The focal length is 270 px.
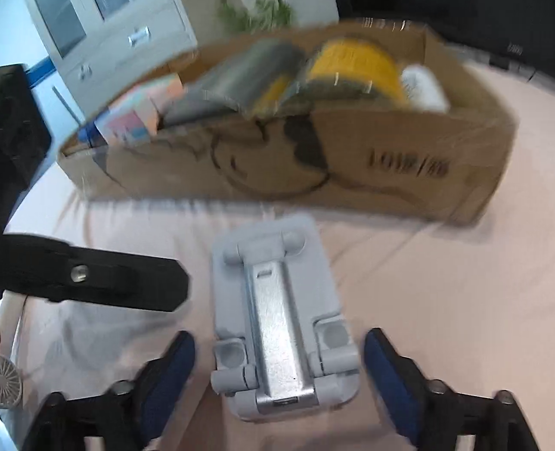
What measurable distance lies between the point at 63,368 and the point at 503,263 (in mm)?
326

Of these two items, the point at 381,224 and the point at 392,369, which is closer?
the point at 392,369

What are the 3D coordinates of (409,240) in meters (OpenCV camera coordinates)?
(0.080, 0.007, 0.147)

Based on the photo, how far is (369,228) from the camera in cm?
15.7

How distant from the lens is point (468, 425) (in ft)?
0.160

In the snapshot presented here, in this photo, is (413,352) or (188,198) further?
(188,198)

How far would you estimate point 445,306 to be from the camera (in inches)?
4.61

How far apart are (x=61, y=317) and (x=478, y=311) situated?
0.309 m

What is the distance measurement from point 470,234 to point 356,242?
7.9cm

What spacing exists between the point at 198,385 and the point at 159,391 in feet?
0.180

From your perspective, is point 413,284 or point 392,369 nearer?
point 392,369

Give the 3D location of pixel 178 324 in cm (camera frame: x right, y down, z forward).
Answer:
(-5.9, 5.8, 14.3)

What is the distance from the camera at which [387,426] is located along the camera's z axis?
88 mm

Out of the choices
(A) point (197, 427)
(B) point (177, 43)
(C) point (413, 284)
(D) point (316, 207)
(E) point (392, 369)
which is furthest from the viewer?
(B) point (177, 43)

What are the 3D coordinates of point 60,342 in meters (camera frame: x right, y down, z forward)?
(-0.184, 0.089, 0.150)

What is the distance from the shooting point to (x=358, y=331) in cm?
12.1

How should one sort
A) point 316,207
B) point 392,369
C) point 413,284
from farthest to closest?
point 316,207
point 413,284
point 392,369

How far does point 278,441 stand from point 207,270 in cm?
10.9

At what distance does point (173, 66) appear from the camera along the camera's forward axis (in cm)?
39.1

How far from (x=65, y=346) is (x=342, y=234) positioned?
0.230m

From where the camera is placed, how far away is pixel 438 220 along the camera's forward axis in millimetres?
150

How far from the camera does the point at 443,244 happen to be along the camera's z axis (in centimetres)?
13.9

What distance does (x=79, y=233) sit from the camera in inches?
8.82
